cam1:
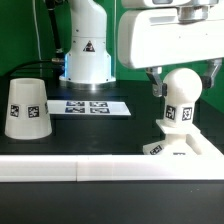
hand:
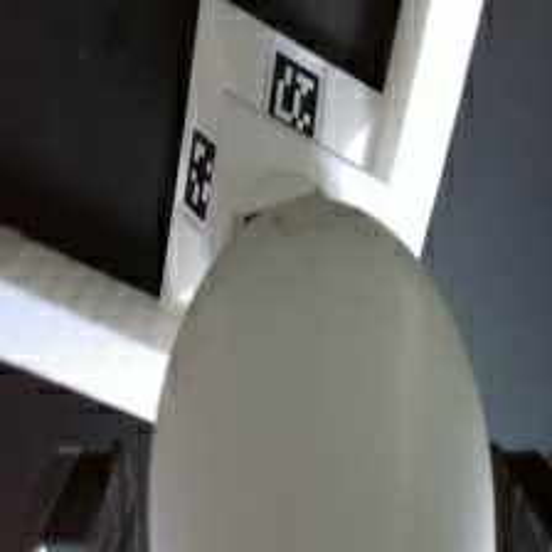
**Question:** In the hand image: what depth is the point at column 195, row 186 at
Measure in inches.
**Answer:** Approx. 7.0 in

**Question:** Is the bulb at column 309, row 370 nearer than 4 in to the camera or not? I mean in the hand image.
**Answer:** Yes

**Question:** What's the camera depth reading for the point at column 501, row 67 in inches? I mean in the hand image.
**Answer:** Approx. 7.6 in

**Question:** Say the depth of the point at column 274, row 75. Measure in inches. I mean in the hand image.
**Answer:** Approx. 6.6 in

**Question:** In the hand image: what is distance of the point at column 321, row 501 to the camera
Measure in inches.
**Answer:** Approx. 2.1 in

